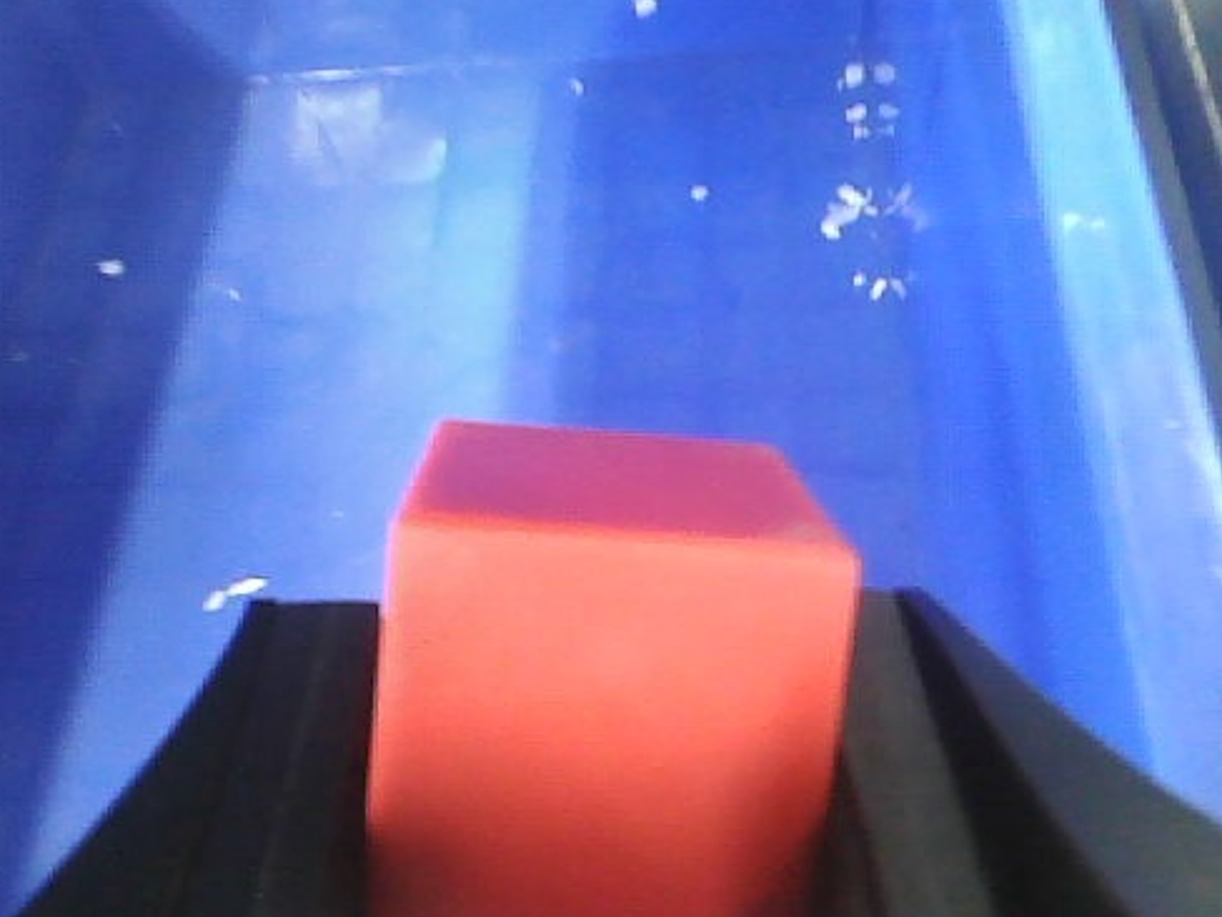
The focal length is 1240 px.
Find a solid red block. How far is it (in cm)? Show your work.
Location: (619, 612)
Opposite edges: (378, 680), (839, 719)
Size in the image = √((839 - 378)² + (719 - 680)²) = 463 px
True size ≈ 3.4 cm
Distance from the camera = focal length · true size / size in the image = 1240 · 3.4 / 463 = 9.1 cm
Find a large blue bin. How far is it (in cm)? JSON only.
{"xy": [246, 134], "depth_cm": 48.9}
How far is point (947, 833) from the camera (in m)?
0.093
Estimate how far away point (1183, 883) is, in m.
0.079
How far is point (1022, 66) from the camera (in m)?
0.231
